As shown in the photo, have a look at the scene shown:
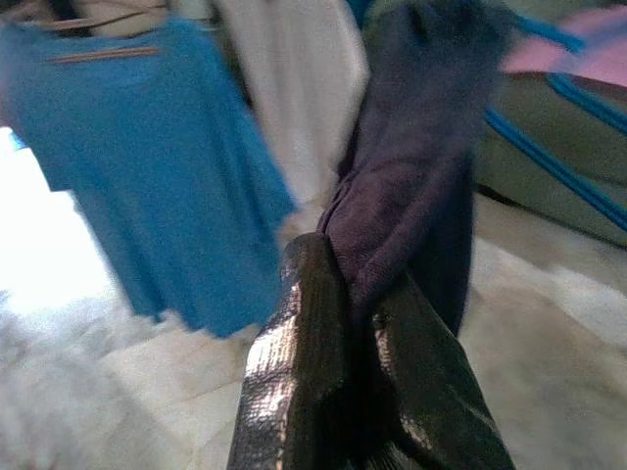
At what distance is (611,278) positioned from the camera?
3.047 ft

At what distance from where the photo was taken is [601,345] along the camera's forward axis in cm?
84.1

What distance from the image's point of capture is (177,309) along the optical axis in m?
0.766

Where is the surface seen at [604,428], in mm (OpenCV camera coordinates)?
(569, 382, 778)

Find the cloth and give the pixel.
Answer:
(411,196)

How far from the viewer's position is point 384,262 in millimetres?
72

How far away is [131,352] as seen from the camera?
3.175 feet

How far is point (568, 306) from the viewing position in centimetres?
89.4

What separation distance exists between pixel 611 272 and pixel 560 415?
38.0 cm

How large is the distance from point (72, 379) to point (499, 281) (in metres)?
1.054

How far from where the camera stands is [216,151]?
561 mm

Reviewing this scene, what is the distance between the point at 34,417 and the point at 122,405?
20.4cm

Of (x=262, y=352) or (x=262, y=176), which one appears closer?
(x=262, y=352)

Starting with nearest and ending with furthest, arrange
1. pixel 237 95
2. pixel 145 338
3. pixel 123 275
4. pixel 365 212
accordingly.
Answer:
1. pixel 365 212
2. pixel 237 95
3. pixel 123 275
4. pixel 145 338

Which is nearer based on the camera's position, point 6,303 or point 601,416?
point 601,416

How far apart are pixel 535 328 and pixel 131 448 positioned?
89.6cm

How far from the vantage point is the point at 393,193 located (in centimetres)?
8.7

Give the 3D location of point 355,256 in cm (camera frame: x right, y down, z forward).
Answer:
(0.7, 0.4, 7.6)
